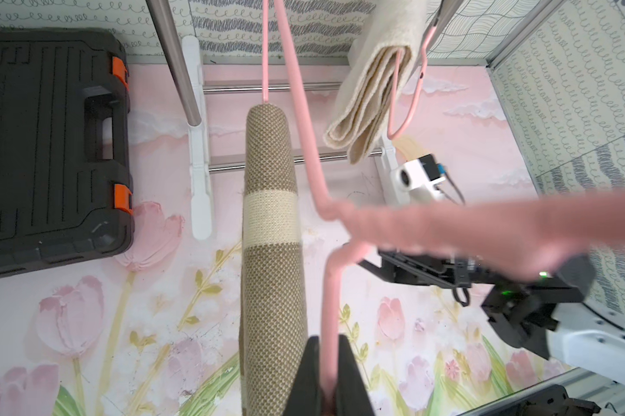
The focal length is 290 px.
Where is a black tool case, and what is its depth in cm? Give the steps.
Position in the image: (15, 148)
Edges: (25, 29), (25, 272)
Apparent size = 272 - 29 = 243 px
Physical size ≈ 37.0 cm
Depth = focal length * physical size / apparent size = 290 * 37.0 / 243 = 44.2 cm
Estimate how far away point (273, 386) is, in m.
0.147
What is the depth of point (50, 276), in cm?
44.0
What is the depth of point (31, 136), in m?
0.427
